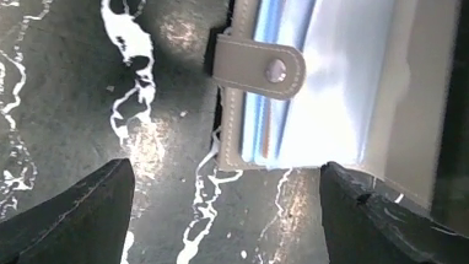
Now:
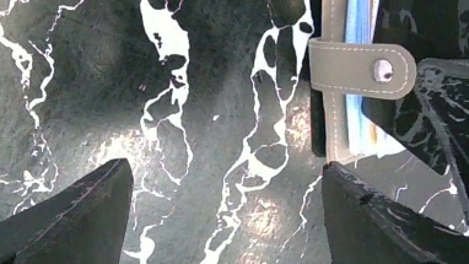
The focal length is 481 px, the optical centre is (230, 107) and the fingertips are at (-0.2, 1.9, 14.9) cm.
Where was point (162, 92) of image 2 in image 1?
[129, 92]
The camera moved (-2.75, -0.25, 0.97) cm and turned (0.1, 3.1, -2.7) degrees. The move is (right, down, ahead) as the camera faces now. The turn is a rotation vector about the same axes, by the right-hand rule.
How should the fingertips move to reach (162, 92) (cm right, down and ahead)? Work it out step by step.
Match in image 1: (129, 92)
Lens distortion: small
With the camera's turn undone = (129, 92) rotated by (-0.1, -3.1, 2.7) degrees = (102, 87)
Parallax in x = 102 - 162 = -60 px
Pixels from centre = 102 - 230 = -128 px
Depth = (focal length * move right - pixels from centre * move ahead) / parallax = (481 * (-2.75) - (-128) * 0.97) / (-60) = (-1322.75 - (-124.16)) / (-60) = -1198.59 / (-60) = 20.0 cm
Right of the camera = (x - centre x) * depth / focal length = (162 - 230) * 20.0 / 481 = -2.8 cm
Down from the camera = (y - centre y) * depth / focal length = (92 - 107) * 20.0 / 481 = -0.6 cm
From the fingertips = (right, down, depth) - fingertips = (-2.8, -0.6, 20.0) - (-0.2, 1.9, 14.9) = (-2.6, -2.5, 5.1) cm
Between the fingers? no
